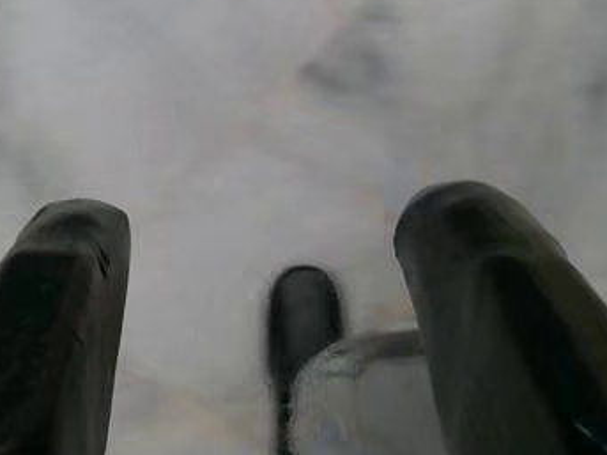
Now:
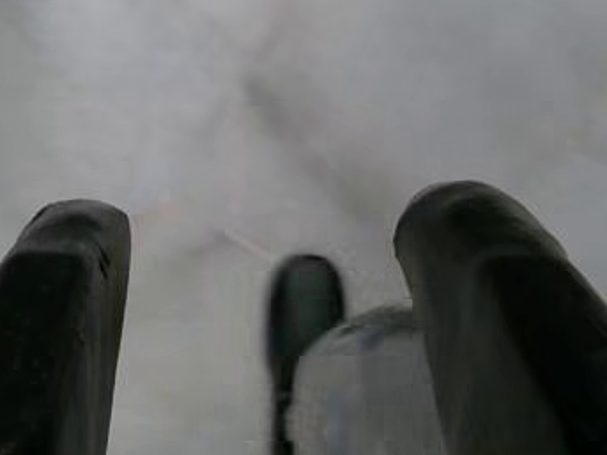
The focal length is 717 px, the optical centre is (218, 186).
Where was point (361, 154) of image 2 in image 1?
[40, 135]
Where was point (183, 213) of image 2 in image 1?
out of view
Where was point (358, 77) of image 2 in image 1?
[42, 59]
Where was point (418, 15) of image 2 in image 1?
[103, 3]
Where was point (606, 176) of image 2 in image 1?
[272, 169]
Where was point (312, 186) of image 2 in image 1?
out of view
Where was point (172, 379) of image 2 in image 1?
out of view
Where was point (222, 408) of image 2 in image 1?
out of view
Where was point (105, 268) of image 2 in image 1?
on the gripper
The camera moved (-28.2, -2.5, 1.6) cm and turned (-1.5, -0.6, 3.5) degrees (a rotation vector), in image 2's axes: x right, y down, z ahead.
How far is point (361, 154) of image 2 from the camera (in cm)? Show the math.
In image 1: (40, 135)
Lens distortion: small
Corrected for the turn = (40, 135) rotated by (1.5, 0.6, -3.5) degrees = (44, 127)
Parallax in x = 44 - 361 = -317 px
Pixels from centre = 44 - 218 = -174 px
Depth = (focal length · move right - pixels from centre · move ahead) / parallax = (717 · (-28.2) - (-174) · 1.6) / (-317) = (-20219.4 - (-278.4)) / (-317) = -19941 / (-317) = 62.9 cm
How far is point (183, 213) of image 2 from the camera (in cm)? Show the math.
In image 1: out of view, so can't triangulate
Depth ≈ 63.8 cm
